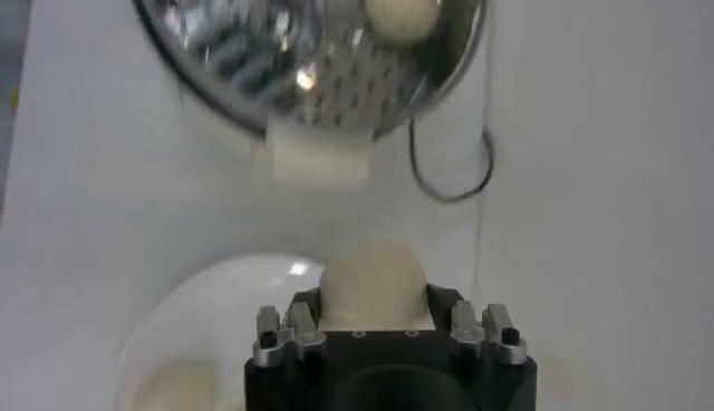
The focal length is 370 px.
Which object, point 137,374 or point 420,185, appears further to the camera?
point 420,185

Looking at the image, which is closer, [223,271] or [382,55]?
[382,55]

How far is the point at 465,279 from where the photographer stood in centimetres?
56.6

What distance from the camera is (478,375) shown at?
5.48 inches

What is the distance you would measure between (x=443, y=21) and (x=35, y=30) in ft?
1.37

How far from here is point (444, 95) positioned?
0.30 meters

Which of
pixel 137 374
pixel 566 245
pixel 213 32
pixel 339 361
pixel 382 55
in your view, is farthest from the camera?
pixel 566 245

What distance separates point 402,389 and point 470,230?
0.47m

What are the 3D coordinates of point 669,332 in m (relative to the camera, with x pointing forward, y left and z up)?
(0.339, -0.289, -0.111)

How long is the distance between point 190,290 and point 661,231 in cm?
49.3

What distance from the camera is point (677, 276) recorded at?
0.34m

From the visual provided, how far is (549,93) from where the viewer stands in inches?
20.14

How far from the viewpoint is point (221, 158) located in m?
0.44

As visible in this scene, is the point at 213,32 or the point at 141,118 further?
the point at 141,118

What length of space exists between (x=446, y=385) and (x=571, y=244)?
38.8 cm

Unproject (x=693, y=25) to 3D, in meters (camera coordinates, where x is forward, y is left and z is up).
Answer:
(0.361, -0.329, 0.184)

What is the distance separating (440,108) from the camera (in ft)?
1.84

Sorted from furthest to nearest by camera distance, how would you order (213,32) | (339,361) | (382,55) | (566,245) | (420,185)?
(420,185) → (566,245) → (382,55) → (213,32) → (339,361)

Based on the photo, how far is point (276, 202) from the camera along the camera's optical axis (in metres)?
0.47

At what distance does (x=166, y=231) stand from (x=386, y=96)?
289mm

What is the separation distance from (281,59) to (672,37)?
0.40 m

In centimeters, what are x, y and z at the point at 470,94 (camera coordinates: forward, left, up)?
(58.1, -17.5, 18.7)

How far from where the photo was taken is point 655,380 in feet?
1.14
